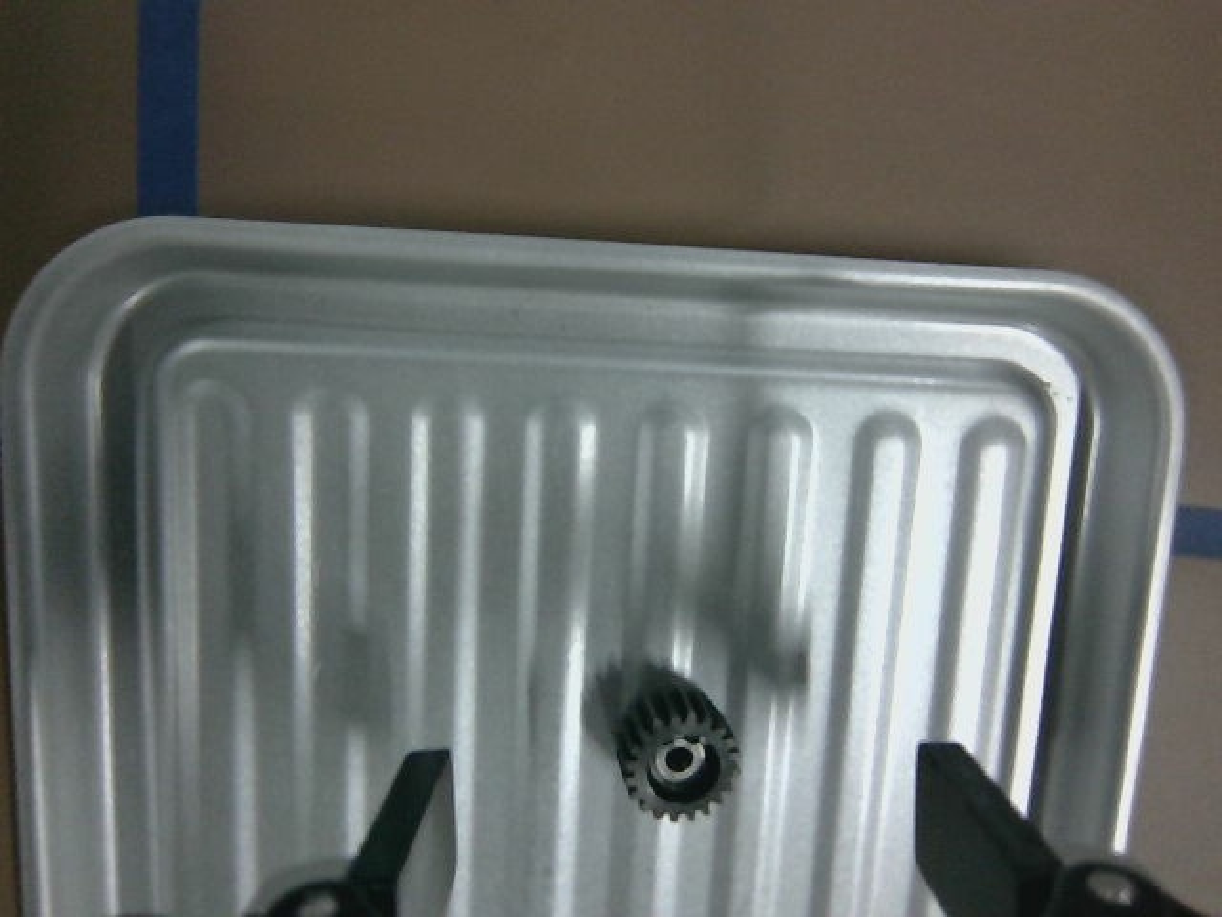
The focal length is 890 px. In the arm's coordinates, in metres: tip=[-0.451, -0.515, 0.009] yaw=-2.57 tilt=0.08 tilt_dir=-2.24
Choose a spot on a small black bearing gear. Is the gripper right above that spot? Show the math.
Small black bearing gear: pixel (676, 749)
Where the gripper would land: (680, 778)
Error right in the picture ≈ 0.000 m
Error up in the picture ≈ 0.005 m
Picture right, in the arm's axes = (cos(yaw), sin(yaw)) = (cos(-2.57), sin(-2.57)) = (-0.841, -0.541)
Picture up, in the arm's axes = (-sin(yaw), cos(yaw)) = (0.541, -0.841)
Move = error right × picture right + error up × picture up = 0.000 × (-0.841, -0.541) + 0.005 × (0.541, -0.841) = (0.003, -0.004) m
New position = tip + move = (-0.451, -0.515) + (0.003, -0.004) = (-0.448, -0.519) m
Distance to move = √(0.003² + (-0.004)²) = 0.005 m
Lined up (within 0.02 m)? 0.005 < 0.02, so yes
